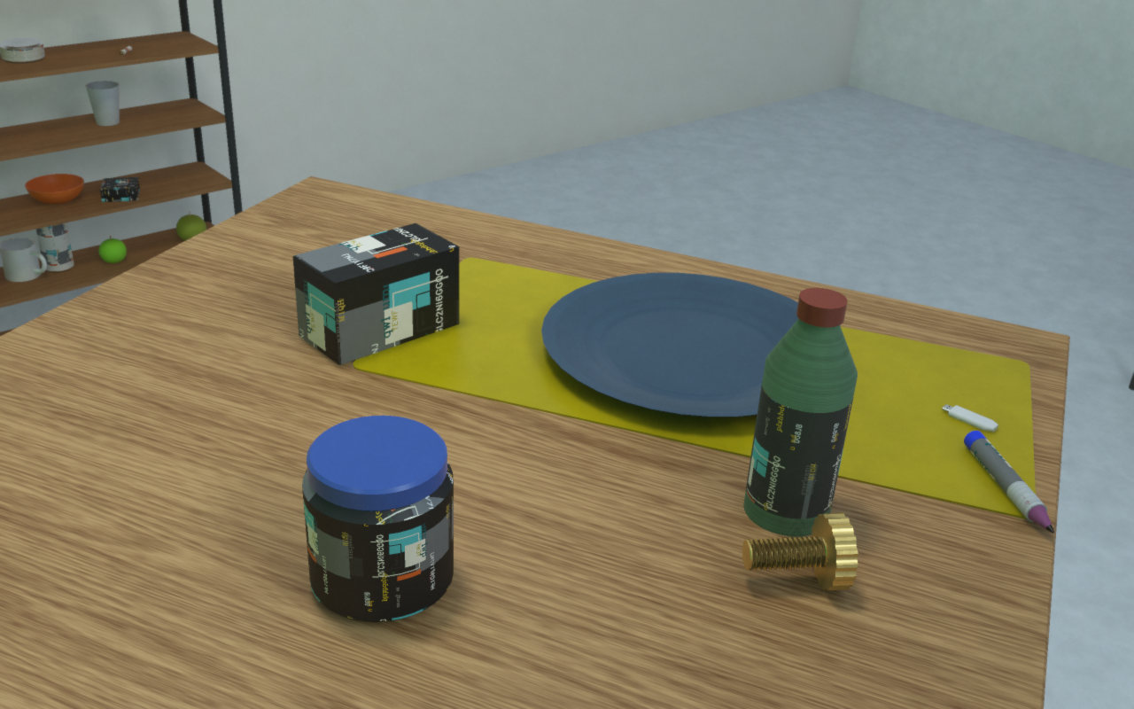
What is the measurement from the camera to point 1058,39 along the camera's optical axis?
4269 millimetres

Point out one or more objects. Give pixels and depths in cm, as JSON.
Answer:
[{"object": "box", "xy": [376, 292], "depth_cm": 92.5}, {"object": "plate", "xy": [671, 340], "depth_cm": 98.7}]

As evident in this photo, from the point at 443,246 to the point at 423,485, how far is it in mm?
370

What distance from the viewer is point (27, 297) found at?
8.181ft

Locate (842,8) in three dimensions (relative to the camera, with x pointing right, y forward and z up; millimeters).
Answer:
(1179, 4803, 1478)

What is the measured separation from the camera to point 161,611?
66.8 centimetres

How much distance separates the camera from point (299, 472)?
798 millimetres

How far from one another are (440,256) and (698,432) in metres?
0.27

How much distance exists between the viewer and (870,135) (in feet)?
14.48

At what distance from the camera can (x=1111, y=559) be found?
2133 millimetres

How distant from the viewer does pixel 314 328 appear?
0.94m

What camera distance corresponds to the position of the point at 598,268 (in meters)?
1.13

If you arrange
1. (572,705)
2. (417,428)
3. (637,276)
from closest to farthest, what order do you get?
1. (572,705)
2. (417,428)
3. (637,276)

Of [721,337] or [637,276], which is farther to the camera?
[637,276]

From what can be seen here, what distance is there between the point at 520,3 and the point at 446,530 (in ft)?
10.71

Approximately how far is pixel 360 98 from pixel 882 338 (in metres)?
2.69

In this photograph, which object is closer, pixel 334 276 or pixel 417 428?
pixel 417 428

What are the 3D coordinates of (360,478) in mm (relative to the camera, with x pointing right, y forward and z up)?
(-116, 630, -69)
